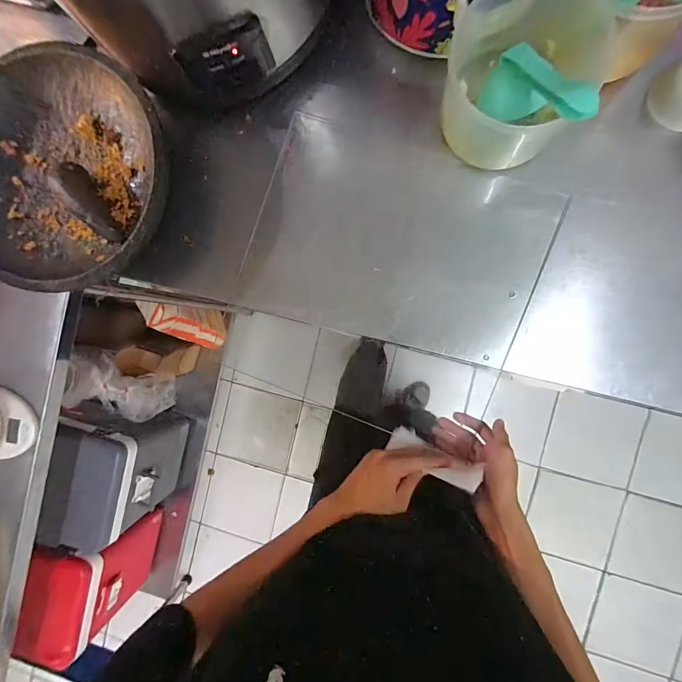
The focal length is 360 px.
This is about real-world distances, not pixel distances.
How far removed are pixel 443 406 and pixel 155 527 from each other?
1.14 m

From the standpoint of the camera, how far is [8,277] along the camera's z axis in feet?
1.73

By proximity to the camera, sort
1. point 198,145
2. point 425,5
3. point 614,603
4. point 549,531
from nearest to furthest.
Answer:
point 425,5, point 198,145, point 614,603, point 549,531

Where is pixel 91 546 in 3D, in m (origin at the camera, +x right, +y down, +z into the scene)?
(-0.703, 0.580, 1.026)

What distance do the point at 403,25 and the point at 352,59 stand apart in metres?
0.09

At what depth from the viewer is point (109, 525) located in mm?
1019

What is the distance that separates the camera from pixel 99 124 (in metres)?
0.55

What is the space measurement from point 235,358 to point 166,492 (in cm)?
51.2

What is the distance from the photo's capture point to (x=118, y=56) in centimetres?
47.1

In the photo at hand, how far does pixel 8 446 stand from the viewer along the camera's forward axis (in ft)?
1.96

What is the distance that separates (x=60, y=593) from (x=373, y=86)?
1.41m

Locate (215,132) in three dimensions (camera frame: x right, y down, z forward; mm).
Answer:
(-194, -322, 561)

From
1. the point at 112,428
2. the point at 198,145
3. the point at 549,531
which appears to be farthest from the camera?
the point at 549,531

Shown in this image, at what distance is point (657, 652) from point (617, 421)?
82.3cm

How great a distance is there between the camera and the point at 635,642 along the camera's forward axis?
4.267ft

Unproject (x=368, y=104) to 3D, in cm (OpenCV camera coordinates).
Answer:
(4.3, -37.4, 57.5)

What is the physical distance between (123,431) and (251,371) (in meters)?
0.49

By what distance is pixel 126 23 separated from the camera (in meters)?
0.45

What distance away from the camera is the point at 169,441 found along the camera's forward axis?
1.22 meters

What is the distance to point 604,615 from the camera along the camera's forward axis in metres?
1.31

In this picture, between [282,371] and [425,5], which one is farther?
[282,371]

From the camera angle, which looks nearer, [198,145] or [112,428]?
[198,145]

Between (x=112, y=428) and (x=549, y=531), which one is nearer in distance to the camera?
(x=112, y=428)
